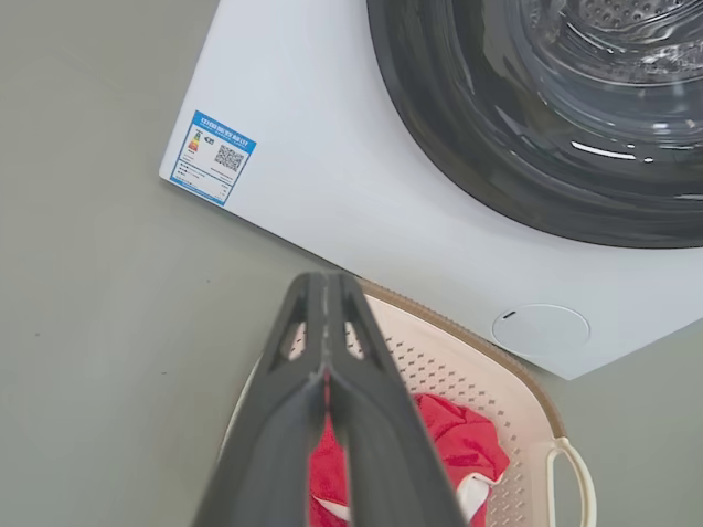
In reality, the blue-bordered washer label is 67 millimeters wide.
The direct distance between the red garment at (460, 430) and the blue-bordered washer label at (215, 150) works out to 365 millimeters.
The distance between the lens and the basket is 537 millimeters.
